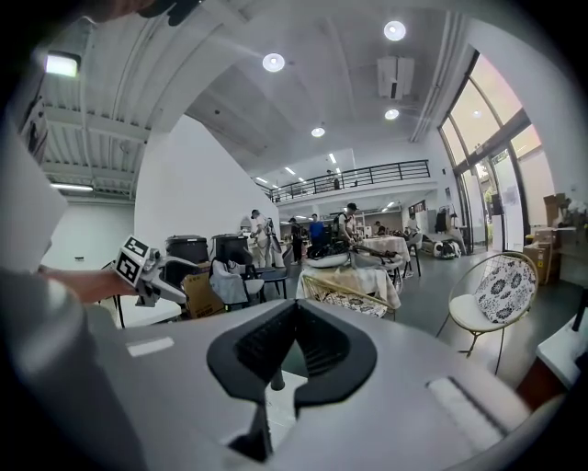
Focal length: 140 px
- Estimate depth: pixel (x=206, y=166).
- 2.42 metres.
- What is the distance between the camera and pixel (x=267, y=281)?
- It's roughly 1.69 metres from the lens.
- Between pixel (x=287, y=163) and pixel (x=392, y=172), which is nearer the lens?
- Going with pixel (x=392, y=172).
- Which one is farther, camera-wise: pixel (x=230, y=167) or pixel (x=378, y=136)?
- My answer is pixel (x=378, y=136).
